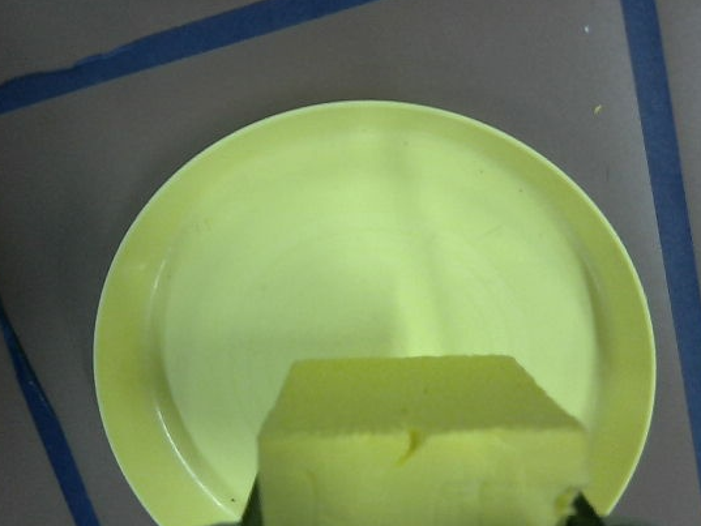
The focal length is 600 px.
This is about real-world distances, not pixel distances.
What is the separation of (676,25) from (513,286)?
103 millimetres

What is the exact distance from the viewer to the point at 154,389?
24.0cm

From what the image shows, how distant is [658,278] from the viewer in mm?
219

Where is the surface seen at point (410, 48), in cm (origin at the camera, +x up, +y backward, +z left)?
(7.3, -20.4, -2.0)

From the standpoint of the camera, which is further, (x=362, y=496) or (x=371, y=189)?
(x=371, y=189)

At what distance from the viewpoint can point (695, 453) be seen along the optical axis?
0.774ft

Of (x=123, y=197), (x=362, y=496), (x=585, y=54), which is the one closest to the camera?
(x=362, y=496)

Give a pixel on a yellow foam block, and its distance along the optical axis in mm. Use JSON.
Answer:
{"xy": [424, 460], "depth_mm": 119}

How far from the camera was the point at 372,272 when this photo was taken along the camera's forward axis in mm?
223

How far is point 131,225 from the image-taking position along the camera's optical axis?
0.228 m

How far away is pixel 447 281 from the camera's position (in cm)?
22.2

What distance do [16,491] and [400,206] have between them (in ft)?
0.667

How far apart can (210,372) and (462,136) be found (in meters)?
0.131

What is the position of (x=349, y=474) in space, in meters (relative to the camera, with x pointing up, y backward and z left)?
(-0.042, -0.119, 0.000)

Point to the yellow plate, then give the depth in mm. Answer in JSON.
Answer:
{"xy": [372, 266], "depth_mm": 223}

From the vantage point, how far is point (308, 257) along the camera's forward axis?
22.4 centimetres

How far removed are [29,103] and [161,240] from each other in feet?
0.224

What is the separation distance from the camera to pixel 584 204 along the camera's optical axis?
0.207 m

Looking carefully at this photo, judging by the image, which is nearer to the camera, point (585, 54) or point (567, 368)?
point (585, 54)
